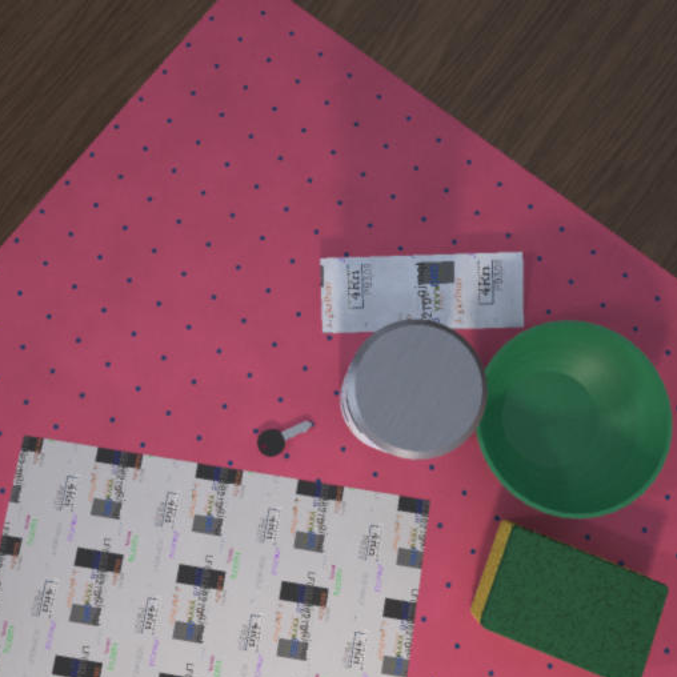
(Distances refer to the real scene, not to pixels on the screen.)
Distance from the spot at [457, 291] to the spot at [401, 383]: 14 cm
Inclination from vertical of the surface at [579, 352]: 41°
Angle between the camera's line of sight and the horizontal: 80°
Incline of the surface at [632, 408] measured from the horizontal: 52°
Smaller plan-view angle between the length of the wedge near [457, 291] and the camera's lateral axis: 2°
